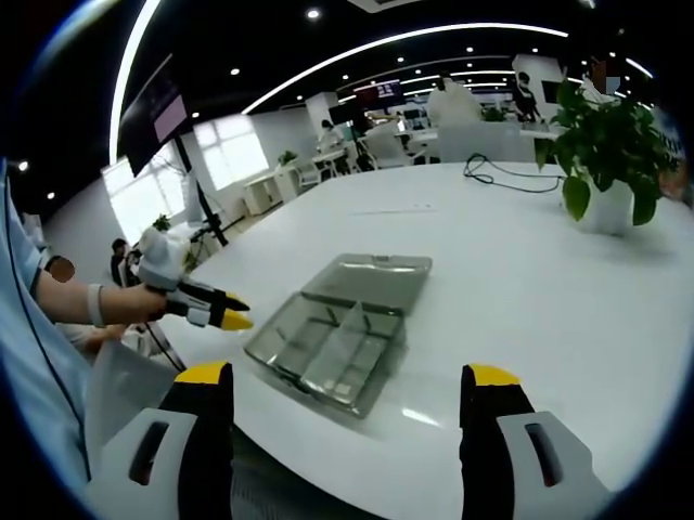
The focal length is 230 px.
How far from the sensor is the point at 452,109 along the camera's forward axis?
5.382 feet

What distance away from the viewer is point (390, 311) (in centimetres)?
24.6

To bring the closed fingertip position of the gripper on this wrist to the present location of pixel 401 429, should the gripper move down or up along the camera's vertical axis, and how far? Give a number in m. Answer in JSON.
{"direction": "down", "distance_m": 0.087}

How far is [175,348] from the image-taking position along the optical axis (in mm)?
356

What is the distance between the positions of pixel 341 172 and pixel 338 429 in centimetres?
395.7

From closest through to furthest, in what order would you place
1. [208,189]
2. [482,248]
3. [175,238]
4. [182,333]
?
[175,238]
[482,248]
[182,333]
[208,189]

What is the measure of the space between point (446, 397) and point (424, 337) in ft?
0.27

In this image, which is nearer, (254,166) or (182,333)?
(182,333)

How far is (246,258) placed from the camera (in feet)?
2.07

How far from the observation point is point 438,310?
0.28 metres

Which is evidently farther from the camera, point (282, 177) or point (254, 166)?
point (254, 166)

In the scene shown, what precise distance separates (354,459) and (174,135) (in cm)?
107.8

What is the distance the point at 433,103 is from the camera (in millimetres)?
1718

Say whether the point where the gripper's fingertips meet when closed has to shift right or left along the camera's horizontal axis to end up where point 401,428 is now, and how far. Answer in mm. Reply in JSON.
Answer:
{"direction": "right", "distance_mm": 45}

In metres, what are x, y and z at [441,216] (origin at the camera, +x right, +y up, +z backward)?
(0.220, 0.118, -0.498)

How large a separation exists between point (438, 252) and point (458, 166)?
29.01 inches

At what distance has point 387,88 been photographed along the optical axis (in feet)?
6.90

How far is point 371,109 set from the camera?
231.3cm

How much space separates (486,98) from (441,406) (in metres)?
6.27

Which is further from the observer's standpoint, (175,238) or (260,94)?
(260,94)

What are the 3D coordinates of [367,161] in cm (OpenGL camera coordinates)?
(35.1, 189.4, -385.0)

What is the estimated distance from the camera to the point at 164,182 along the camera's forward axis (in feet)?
10.79

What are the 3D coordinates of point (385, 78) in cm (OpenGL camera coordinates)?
(94.6, 470.7, -426.7)

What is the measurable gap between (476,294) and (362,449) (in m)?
0.24

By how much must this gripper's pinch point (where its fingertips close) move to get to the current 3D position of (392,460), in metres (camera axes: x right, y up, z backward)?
(0.034, -0.106, -0.017)

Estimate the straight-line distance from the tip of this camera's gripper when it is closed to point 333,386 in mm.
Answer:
125

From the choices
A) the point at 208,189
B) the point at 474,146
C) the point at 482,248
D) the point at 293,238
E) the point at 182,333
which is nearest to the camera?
the point at 482,248
